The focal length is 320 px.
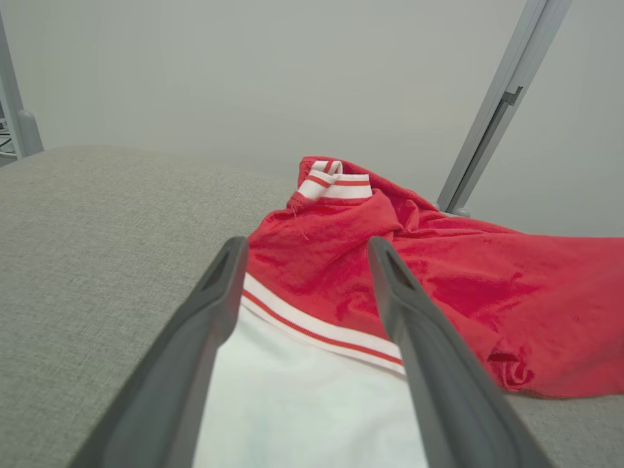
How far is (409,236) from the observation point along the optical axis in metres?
0.245

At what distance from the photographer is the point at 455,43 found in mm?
522

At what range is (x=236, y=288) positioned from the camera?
90 millimetres

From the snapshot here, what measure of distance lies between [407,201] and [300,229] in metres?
0.122

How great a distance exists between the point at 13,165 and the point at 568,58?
2.688 feet

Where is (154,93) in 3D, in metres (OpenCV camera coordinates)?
(-0.327, -0.291, 0.653)

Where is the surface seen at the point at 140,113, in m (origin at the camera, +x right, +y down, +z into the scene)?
(-0.372, -0.261, 0.684)

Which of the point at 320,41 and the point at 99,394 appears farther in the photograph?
the point at 320,41

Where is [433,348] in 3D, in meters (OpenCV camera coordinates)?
(0.025, 0.024, 0.066)

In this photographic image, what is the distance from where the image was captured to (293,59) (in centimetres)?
57.6

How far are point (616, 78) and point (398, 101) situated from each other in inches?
14.74

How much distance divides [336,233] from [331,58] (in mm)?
482

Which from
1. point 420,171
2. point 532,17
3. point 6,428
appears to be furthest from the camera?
point 420,171

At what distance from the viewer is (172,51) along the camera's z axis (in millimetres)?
599

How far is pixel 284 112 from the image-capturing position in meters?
0.634

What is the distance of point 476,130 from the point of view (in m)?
0.599

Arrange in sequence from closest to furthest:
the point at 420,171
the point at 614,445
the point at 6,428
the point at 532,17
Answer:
the point at 6,428 → the point at 614,445 → the point at 532,17 → the point at 420,171

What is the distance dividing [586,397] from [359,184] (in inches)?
8.04

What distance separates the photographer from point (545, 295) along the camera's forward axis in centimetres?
22.0

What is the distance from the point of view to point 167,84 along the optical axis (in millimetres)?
638

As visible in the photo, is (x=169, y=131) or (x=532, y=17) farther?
(x=169, y=131)

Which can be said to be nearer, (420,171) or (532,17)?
(532,17)

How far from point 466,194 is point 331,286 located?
0.578 metres
